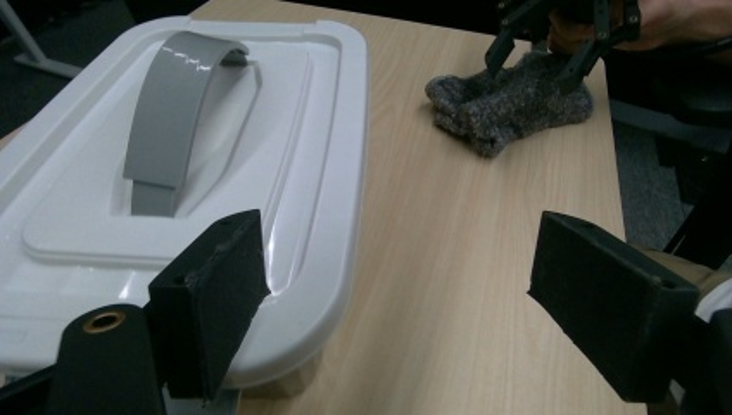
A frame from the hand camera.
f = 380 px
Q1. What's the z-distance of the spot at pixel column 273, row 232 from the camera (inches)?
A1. 6.1 inches

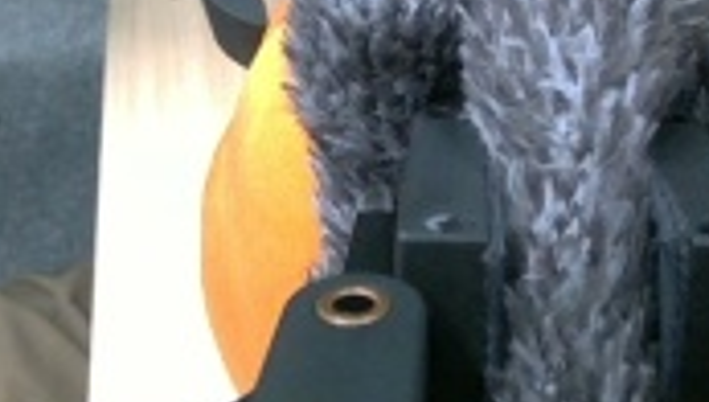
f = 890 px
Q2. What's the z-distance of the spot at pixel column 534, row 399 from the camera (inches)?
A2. 2.9 inches

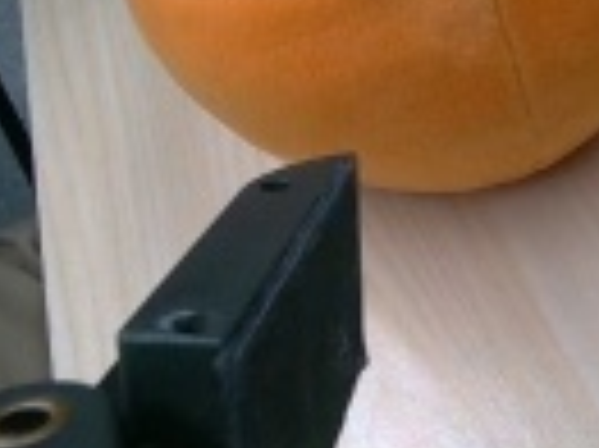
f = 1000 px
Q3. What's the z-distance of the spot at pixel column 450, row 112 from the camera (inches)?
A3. 6.8 inches

